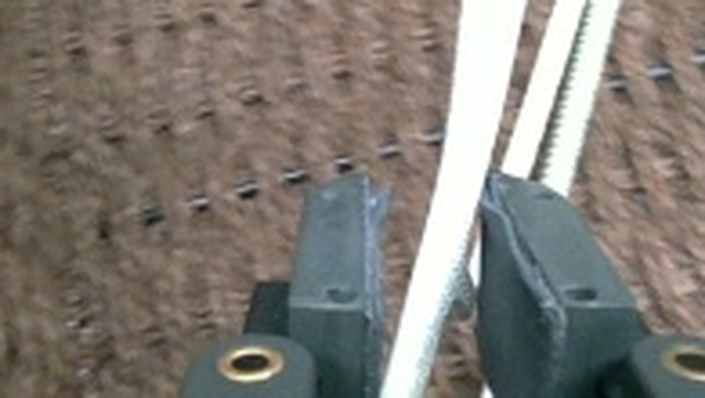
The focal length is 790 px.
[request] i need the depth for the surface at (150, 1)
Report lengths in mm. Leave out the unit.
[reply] 210
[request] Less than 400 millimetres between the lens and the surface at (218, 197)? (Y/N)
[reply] Y.
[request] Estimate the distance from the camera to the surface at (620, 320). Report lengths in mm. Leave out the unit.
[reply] 75
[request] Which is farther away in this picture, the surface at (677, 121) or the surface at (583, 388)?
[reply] surface at (677, 121)
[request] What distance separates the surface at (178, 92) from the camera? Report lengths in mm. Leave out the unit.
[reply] 203
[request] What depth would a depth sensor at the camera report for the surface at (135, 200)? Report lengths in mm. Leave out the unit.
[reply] 195
